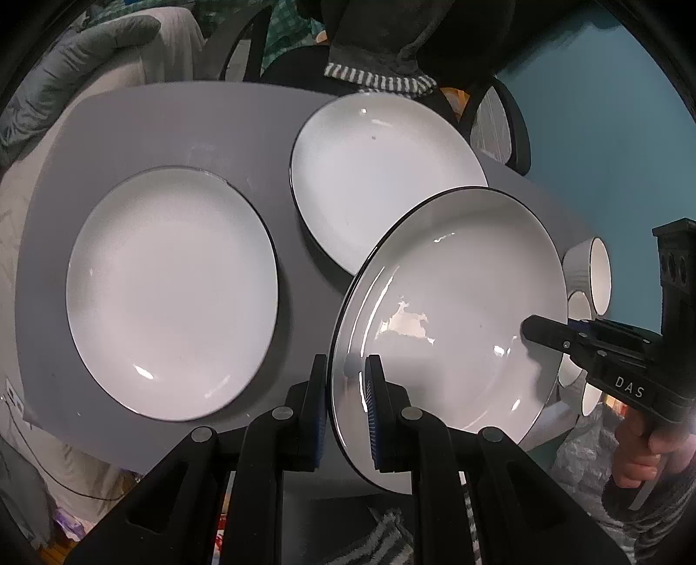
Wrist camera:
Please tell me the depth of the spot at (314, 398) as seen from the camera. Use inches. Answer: 4 inches
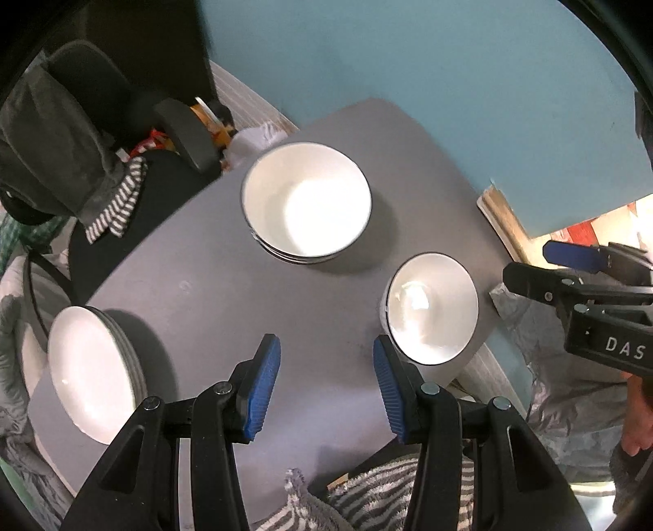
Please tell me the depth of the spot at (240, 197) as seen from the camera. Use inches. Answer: 10 inches
